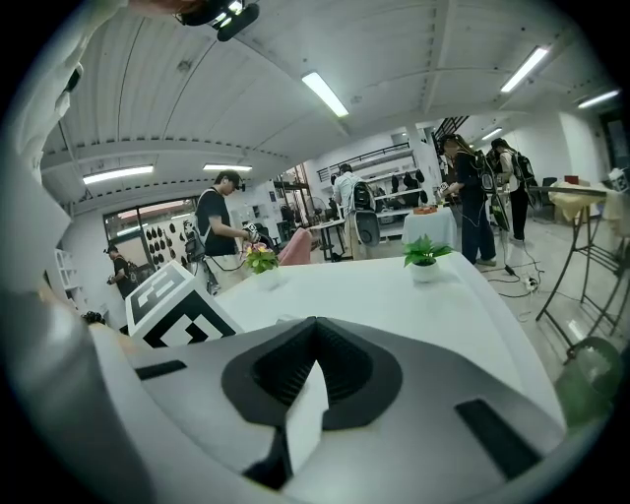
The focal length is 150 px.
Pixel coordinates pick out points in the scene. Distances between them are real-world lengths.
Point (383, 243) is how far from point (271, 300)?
3.17 m
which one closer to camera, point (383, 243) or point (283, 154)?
Point (383, 243)
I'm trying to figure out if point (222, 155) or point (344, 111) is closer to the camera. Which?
Point (344, 111)
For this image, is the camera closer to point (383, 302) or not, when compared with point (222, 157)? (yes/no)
Yes
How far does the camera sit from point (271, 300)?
0.39 m
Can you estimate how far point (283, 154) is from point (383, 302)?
4.68 m
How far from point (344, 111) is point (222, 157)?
2.83 m
